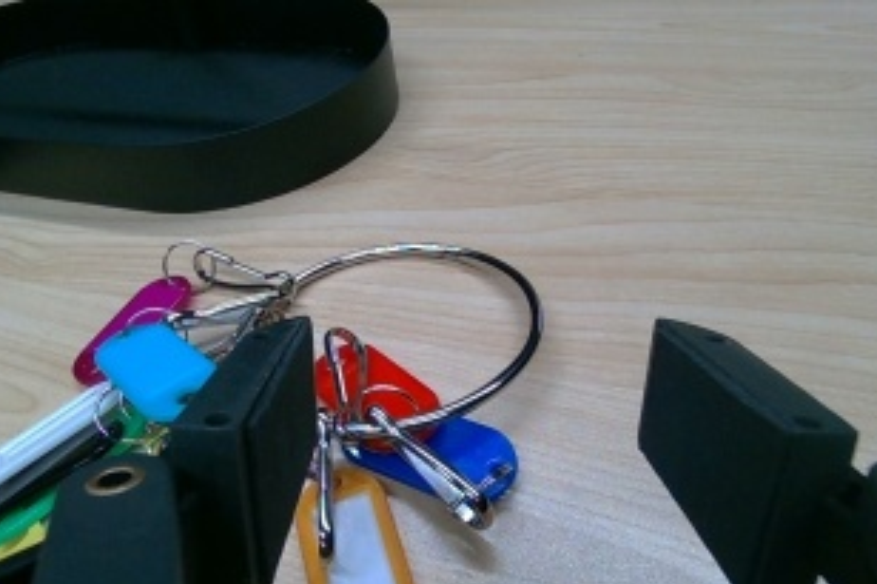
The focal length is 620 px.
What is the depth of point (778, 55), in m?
0.281
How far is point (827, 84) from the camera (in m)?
0.258
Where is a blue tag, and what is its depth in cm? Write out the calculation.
Pixel: (146, 360)
Endpoints: (124, 395), (180, 338)
Span in the image = √((180 - 124)² + (395 - 338)²) = 80 px
Real span ≈ 2.1 cm
Depth = focal length × real span / span in the image = 620 × 2.1 / 80 = 16.3 cm
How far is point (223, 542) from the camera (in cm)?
7.1
